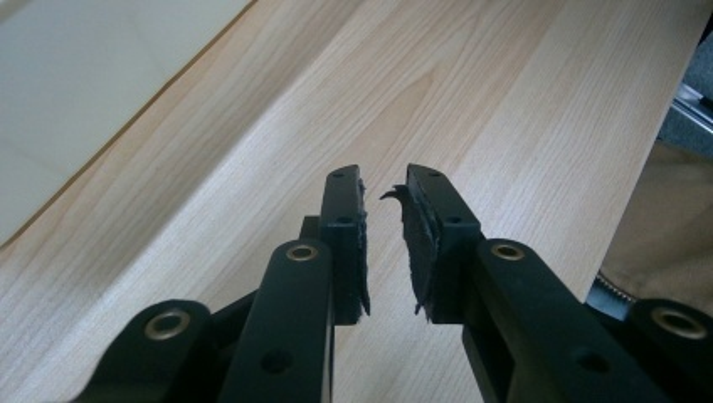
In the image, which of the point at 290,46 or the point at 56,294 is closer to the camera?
the point at 56,294

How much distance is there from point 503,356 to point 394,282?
94 mm

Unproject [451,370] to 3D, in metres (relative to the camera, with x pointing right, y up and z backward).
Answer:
(0.040, -0.071, -0.153)

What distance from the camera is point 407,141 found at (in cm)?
17.9

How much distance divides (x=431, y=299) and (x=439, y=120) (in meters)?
0.12

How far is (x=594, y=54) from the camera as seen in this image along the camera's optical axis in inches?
8.26

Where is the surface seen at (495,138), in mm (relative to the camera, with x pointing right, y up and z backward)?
(71, 32, -186)

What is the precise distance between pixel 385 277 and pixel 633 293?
166 millimetres

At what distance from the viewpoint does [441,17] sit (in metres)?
0.20

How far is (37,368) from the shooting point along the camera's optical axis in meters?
0.13

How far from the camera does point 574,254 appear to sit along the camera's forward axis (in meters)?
0.17

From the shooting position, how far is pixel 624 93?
8.06 inches

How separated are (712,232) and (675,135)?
2.760 feet

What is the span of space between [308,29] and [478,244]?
159 mm

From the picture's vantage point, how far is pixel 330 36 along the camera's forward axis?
0.625 ft

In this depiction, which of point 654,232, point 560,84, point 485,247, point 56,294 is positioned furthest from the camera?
point 654,232

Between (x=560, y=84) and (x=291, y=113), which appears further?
(x=560, y=84)

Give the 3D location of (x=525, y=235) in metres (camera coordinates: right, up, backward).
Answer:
(0.081, -0.016, -0.174)

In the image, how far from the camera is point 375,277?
0.16 meters

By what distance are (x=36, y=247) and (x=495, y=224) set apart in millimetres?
196

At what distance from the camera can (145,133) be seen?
163mm

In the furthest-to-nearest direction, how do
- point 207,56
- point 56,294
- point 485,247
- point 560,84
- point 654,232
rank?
1. point 654,232
2. point 560,84
3. point 207,56
4. point 56,294
5. point 485,247

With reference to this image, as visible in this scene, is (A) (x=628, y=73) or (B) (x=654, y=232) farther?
(B) (x=654, y=232)
